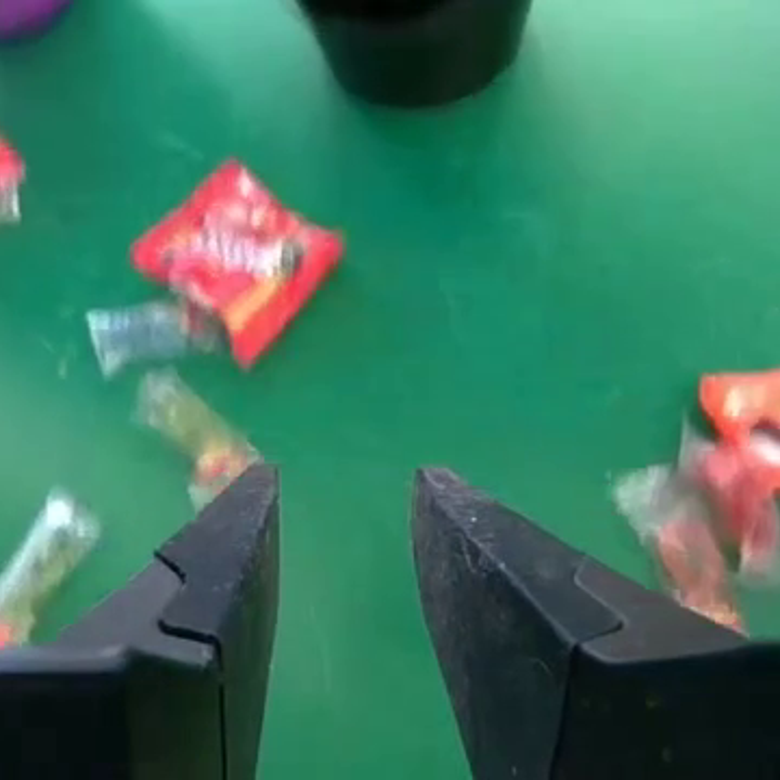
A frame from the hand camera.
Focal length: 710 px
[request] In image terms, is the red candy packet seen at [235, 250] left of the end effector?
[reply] Yes.
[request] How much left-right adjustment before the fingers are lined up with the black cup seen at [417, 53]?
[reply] 1.8 inches right.
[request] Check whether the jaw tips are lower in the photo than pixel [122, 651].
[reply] No.
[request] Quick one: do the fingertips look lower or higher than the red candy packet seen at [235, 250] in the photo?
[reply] Lower.
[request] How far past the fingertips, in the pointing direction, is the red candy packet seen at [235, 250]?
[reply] 10.6 inches.
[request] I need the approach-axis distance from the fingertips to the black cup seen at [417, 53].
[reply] 10.4 inches.
